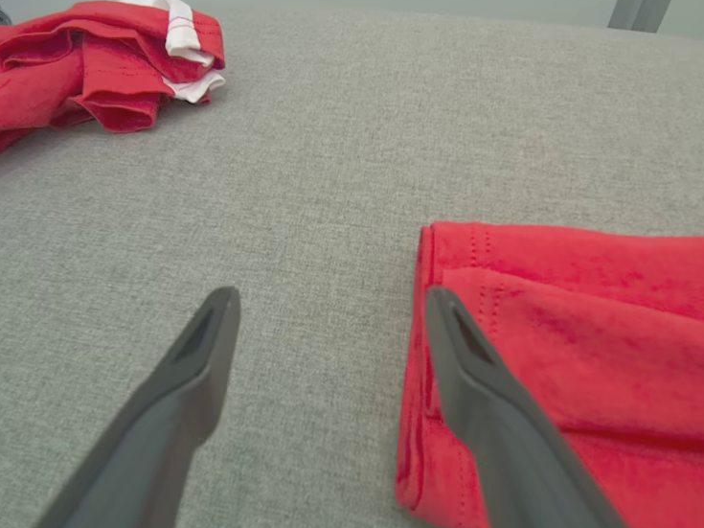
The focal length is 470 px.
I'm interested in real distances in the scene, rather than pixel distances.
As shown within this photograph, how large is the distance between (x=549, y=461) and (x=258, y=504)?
3.50 inches

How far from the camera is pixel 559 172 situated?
0.220 m

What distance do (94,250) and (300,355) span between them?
0.099m

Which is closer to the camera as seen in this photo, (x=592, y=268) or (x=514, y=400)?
(x=514, y=400)

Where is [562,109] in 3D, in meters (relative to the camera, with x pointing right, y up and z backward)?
(0.110, 0.081, -0.256)

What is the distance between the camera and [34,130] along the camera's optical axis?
24.4cm

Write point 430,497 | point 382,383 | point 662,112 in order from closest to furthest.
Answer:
point 430,497 → point 382,383 → point 662,112

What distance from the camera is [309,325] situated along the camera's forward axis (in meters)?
0.164

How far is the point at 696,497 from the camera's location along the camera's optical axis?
127mm

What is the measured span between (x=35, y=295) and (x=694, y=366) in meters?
0.223

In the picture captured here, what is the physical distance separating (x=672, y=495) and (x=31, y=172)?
0.926ft

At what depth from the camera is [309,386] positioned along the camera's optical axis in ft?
0.490

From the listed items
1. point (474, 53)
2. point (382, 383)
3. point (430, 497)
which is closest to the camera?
point (430, 497)

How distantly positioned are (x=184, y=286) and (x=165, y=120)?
0.390 ft

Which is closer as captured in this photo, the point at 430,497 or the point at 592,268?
the point at 430,497

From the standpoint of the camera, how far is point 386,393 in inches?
5.86

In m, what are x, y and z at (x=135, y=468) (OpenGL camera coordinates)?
(-0.031, -0.029, -0.064)

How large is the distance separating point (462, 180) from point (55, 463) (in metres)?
0.188

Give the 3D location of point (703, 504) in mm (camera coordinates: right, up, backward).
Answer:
(94, -64, -126)

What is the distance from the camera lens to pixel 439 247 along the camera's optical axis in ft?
0.552

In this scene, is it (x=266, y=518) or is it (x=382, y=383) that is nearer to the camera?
(x=266, y=518)

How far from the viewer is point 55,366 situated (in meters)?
0.152

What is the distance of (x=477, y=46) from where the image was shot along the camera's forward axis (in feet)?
1.038
